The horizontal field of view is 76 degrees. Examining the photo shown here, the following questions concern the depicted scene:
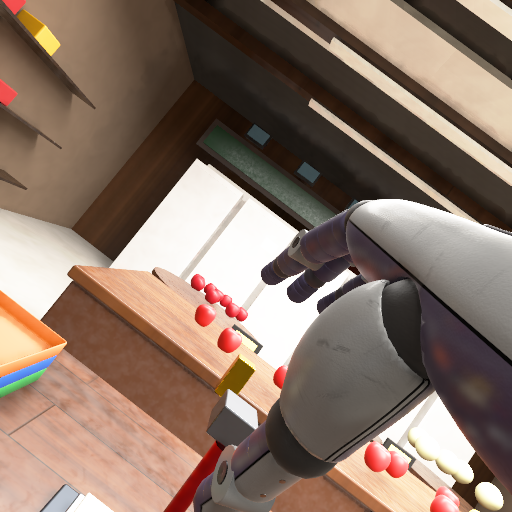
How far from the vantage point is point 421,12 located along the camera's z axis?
2.753 m

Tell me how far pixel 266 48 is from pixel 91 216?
179.88 inches

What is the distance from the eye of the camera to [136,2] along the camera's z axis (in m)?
4.367

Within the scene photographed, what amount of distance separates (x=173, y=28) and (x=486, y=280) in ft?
21.563

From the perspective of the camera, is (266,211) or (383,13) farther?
(266,211)

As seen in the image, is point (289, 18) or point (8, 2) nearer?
point (8, 2)

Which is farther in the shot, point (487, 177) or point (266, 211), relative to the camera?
point (266, 211)

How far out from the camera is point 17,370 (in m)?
0.604

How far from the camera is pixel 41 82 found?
394.7 cm

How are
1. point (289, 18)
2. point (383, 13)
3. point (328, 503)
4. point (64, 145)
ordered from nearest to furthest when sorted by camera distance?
1. point (328, 503)
2. point (383, 13)
3. point (289, 18)
4. point (64, 145)

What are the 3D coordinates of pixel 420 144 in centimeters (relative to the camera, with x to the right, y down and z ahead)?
(207.5, -140.6, 411.3)

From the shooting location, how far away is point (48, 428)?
2.089 feet

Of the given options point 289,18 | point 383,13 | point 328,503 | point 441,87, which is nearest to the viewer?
point 328,503

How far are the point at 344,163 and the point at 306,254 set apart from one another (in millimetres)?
6028

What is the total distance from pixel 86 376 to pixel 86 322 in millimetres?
891

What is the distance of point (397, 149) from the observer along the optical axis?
4305mm

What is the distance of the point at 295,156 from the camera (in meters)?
6.810

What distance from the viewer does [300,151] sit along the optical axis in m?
6.495

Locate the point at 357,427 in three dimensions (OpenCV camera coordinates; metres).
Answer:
(0.026, 0.043, 0.082)

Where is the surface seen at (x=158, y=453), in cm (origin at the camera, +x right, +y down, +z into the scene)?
(-23.7, 48.0, 79.3)

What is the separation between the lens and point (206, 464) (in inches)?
11.40

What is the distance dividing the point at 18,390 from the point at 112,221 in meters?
6.468

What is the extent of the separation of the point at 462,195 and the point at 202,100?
5224 millimetres
